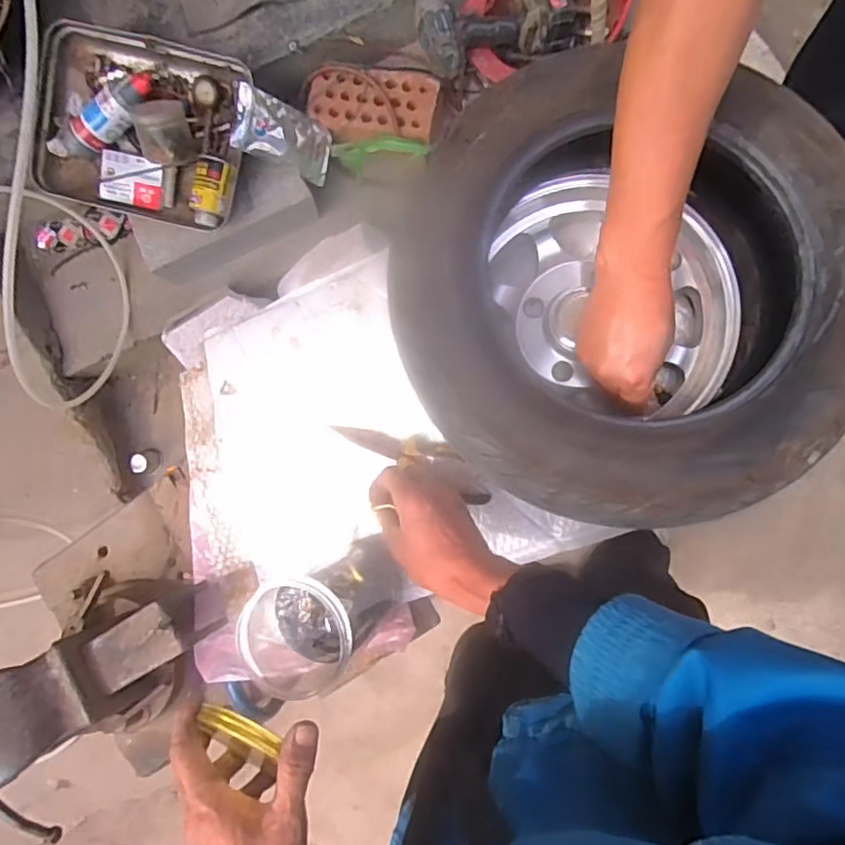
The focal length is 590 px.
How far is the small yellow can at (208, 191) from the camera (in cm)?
101.9
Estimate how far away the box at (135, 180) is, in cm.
104.2
